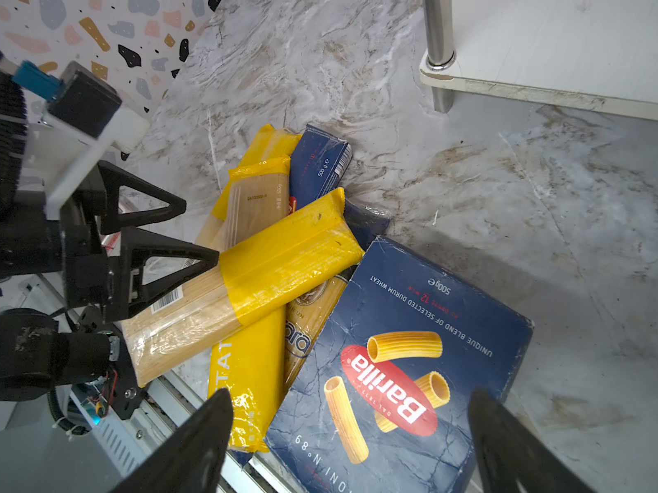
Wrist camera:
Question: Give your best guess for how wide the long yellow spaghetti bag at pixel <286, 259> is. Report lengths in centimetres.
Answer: approximately 8.1 centimetres

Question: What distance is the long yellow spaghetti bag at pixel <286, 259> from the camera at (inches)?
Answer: approximately 11.6 inches

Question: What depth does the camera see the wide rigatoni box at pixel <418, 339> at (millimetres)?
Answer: approximately 222 millimetres

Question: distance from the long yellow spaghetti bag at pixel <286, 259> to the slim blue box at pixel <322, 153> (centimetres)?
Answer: approximately 14.3 centimetres

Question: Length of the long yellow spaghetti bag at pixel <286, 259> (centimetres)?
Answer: approximately 25.8 centimetres

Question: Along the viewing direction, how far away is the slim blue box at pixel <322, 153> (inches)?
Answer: approximately 14.0 inches

